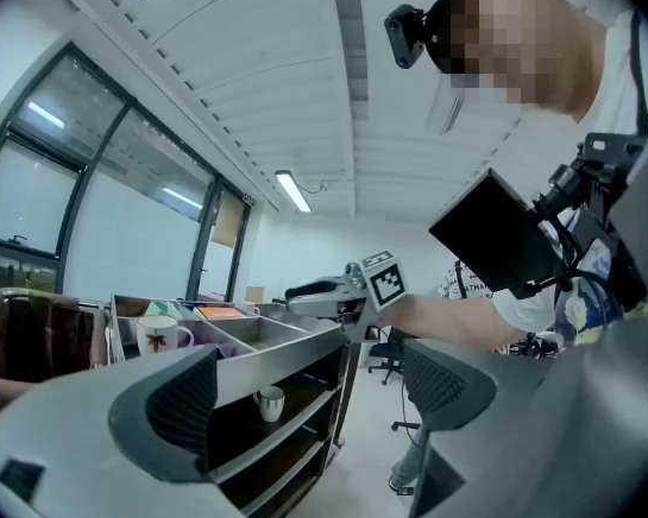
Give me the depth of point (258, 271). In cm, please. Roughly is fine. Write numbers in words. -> Three hundred thirty-eight centimetres.
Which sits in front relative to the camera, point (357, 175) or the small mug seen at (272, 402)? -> The small mug seen at (272, 402).
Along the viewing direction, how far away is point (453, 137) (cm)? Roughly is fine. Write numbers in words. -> One hundred fifty-six centimetres.
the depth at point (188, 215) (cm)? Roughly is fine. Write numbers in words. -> Two hundred six centimetres.
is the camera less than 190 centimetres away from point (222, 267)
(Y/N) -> N.
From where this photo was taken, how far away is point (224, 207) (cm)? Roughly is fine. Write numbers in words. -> Two hundred seventy centimetres.
